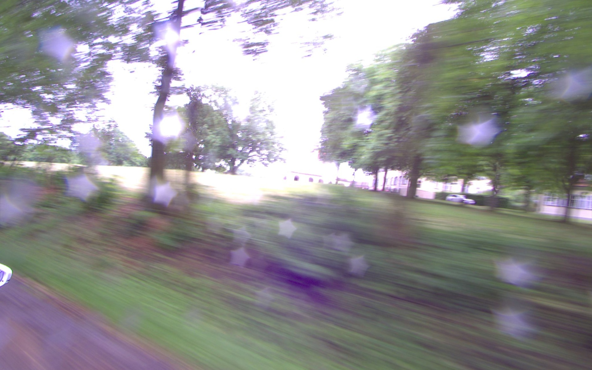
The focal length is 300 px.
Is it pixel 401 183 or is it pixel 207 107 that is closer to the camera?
pixel 401 183

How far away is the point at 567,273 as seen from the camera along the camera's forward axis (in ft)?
12.0

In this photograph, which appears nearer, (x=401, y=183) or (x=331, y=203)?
(x=401, y=183)

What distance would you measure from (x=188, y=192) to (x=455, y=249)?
4835 millimetres

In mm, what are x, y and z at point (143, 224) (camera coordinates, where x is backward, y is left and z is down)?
(-6372, 3215, 622)

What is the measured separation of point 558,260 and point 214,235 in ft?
17.9

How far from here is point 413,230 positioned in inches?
181

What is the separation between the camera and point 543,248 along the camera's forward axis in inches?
182

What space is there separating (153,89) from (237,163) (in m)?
66.1

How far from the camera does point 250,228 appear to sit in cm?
602

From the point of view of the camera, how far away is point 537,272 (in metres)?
4.07

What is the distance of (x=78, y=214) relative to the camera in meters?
8.03

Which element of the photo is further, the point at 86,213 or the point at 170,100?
the point at 86,213

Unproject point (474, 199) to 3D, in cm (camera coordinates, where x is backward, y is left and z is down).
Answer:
(-5075, -2957, 103)

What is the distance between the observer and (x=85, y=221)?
23.6ft

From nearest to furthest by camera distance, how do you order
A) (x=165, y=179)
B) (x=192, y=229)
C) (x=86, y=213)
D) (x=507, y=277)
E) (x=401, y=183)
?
(x=507, y=277) < (x=401, y=183) < (x=192, y=229) < (x=165, y=179) < (x=86, y=213)

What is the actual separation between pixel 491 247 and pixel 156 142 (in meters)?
6.53

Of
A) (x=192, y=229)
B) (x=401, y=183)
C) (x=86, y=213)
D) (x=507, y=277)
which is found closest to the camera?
(x=507, y=277)

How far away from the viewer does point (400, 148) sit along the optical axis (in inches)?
188

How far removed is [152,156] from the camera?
22.4ft

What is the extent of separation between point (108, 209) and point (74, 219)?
1518 millimetres

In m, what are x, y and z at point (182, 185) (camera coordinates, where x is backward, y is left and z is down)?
(-6.00, 2.26, -0.15)

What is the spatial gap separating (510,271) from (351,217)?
2207 millimetres
